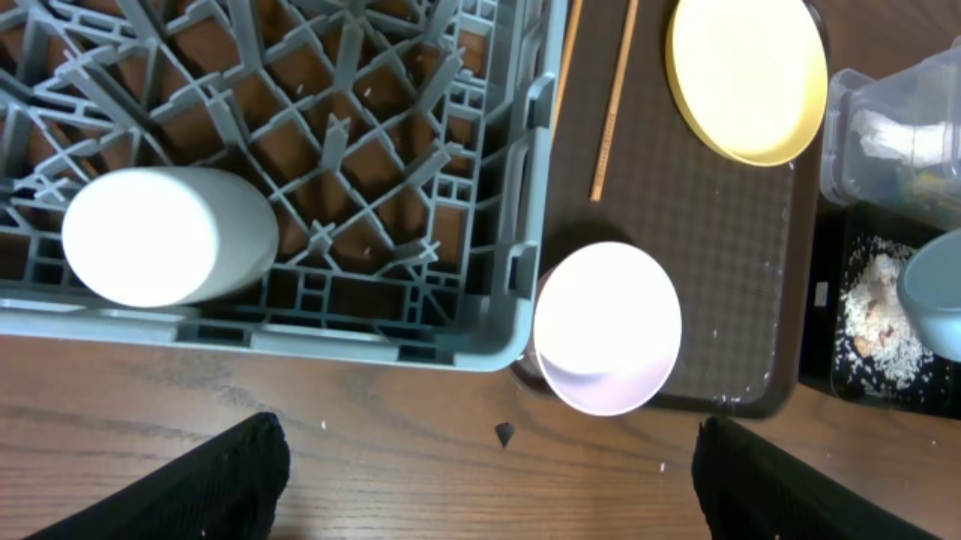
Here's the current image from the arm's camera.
Would a gripper moving from the wooden chopstick at column 625, row 51 to the white cup at column 171, row 234 need to go rightward in the frame?
A) no B) yes
A) no
Which side of the wooden chopstick at column 625, row 51 needs a block so the white cup at column 171, row 234 can't slide sideways into it, right or left, from the camera's view?
A) right B) left
B) left
Suppose someone stood far beyond both objects, looking straight back toward the camera. Which would be farther from them, the wooden chopstick at column 625, row 51 or the white cup at column 171, row 234?
A) the white cup B) the wooden chopstick
A) the white cup
Trimming the image from the bottom edge upward, which of the wooden chopstick at column 625, row 51 or the white cup at column 171, row 234 stays visible longer?
A) the wooden chopstick B) the white cup
A) the wooden chopstick
